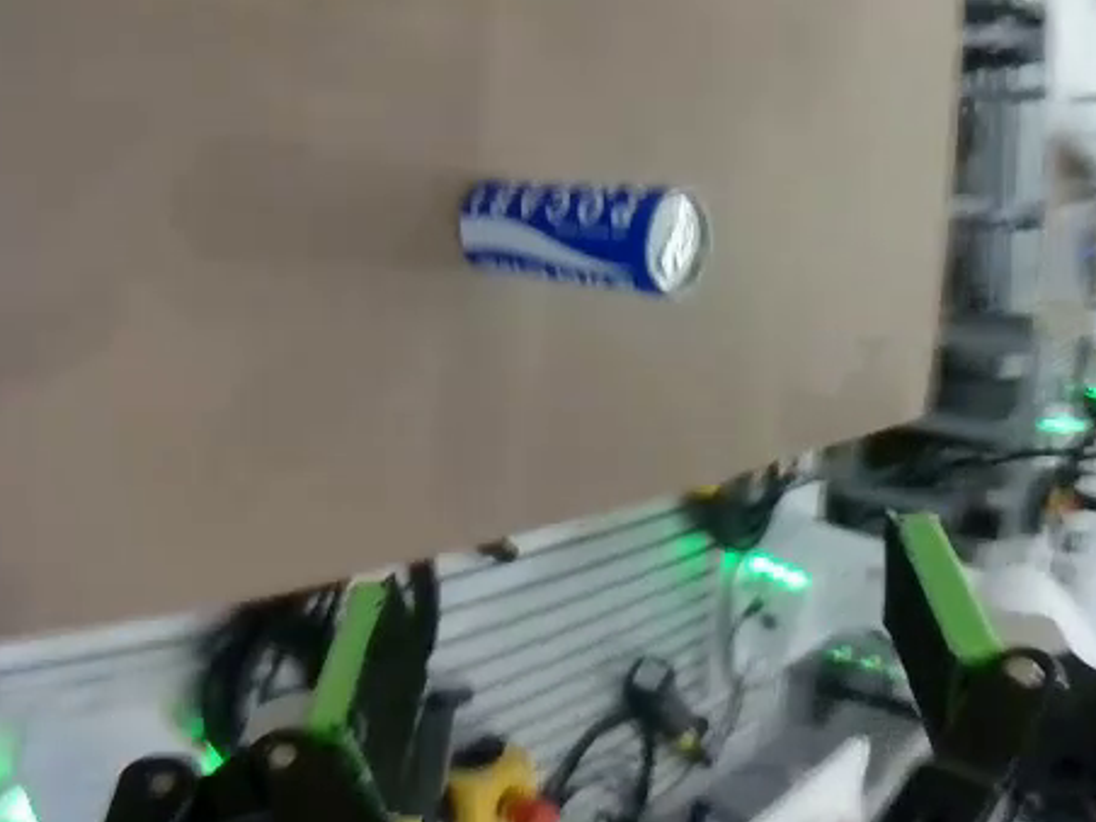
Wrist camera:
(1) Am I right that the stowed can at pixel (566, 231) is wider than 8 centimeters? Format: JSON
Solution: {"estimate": false}
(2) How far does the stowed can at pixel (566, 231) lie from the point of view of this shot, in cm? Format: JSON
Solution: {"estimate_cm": 42}
